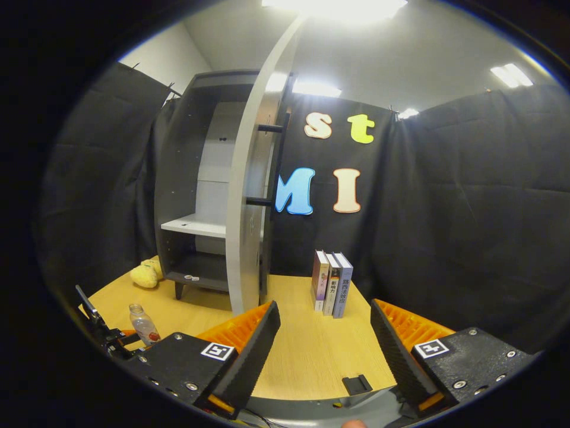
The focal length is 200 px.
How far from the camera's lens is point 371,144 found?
1.085 metres

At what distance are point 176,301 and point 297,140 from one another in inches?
45.57

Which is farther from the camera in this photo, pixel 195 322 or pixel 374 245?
pixel 374 245

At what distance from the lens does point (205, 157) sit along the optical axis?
0.734 meters

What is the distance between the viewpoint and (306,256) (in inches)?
43.24

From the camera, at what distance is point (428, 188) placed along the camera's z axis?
27.66 inches

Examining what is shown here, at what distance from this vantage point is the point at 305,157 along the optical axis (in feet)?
3.623

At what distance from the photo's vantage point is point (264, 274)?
582 millimetres

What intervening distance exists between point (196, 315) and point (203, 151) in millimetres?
725

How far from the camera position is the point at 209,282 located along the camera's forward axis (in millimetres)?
573

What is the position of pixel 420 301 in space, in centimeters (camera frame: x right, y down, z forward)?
(58.9, 45.6, 60.8)

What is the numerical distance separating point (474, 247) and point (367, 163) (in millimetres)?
850

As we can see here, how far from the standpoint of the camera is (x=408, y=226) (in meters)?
0.800

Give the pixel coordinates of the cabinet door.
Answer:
[250,208]

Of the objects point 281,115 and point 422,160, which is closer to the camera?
point 281,115

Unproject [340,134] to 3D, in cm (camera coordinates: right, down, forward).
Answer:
(34.0, -60.1, 110.7)

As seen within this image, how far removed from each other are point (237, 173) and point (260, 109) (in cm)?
8.6

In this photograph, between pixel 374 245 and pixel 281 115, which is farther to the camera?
pixel 374 245
